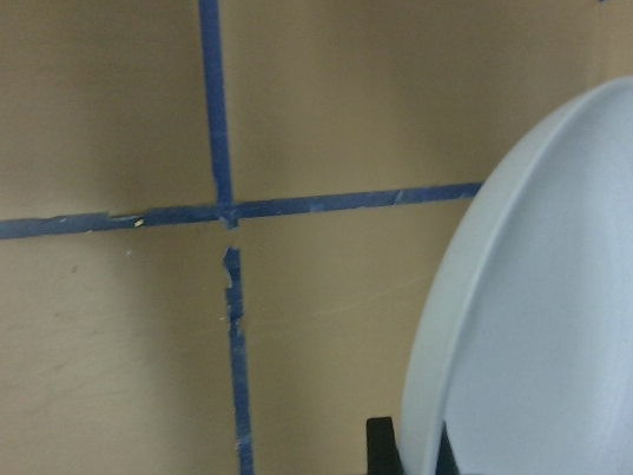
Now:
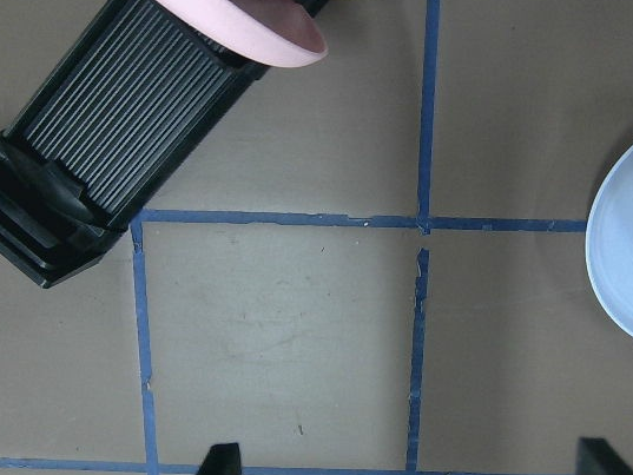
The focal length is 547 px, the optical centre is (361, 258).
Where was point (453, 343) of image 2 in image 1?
[288, 368]
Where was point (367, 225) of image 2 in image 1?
[140, 225]
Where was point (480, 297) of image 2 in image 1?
[317, 303]
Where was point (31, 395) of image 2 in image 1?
out of view
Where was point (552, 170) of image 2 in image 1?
[394, 126]
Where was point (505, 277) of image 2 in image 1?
[346, 273]
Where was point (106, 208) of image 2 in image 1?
out of view
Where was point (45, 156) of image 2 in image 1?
out of view
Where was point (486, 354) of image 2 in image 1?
[332, 373]
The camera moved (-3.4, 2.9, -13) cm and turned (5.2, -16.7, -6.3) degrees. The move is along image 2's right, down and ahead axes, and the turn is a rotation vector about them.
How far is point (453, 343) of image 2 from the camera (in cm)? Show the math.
Match in image 1: (288, 368)
Lens distortion: small
Without the rotation = (288, 368) rotated by (-5.2, 16.7, 6.3) degrees = (434, 421)
Disparity in y = 421 − 343 = 78 px
Pixels from centre = 421 − 258 = 163 px
Depth = (focal length × move down − pixels from centre × move ahead) ÷ disparity = (547 × 2.9 − 163 × (-13)) ÷ 78 = (1586.3 − (-2119)) ÷ 78 = 3705.3 ÷ 78 = 47.5 cm
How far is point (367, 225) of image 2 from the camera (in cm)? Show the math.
Match in image 1: (140, 225)
Lens distortion: small
Without the rotation = (140, 225) rotated by (-5.2, 16.7, 6.3) degrees = (312, 262)
Disparity in x = 312 − 367 = -55 px
Pixels from centre = 312 − 361 = -49 px
Depth = (focal length × move right − pixels from centre × move ahead) ÷ disparity = (547 × (-3.4) − (-49) × (-13)) ÷ (-55) = (-1859.8 − 637) ÷ (-55) = -2496.8 ÷ (-55) = 45.4 cm
